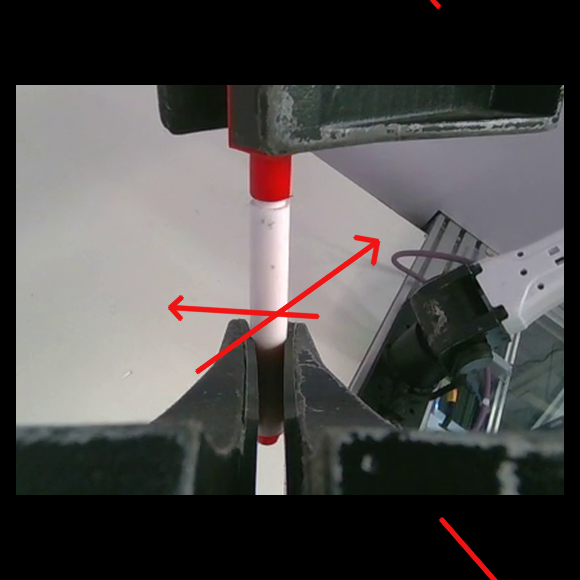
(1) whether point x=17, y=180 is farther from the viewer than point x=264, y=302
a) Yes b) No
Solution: a
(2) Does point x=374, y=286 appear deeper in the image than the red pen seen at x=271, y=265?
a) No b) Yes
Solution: b
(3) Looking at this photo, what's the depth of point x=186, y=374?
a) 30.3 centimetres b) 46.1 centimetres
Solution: b
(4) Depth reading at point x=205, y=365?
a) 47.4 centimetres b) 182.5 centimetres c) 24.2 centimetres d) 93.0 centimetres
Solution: a
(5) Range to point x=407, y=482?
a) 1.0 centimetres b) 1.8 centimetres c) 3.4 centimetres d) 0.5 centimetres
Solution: c
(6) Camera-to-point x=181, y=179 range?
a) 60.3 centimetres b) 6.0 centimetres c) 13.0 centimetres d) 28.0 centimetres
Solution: a
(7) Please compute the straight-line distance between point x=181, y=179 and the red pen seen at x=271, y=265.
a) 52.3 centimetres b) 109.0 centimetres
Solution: a
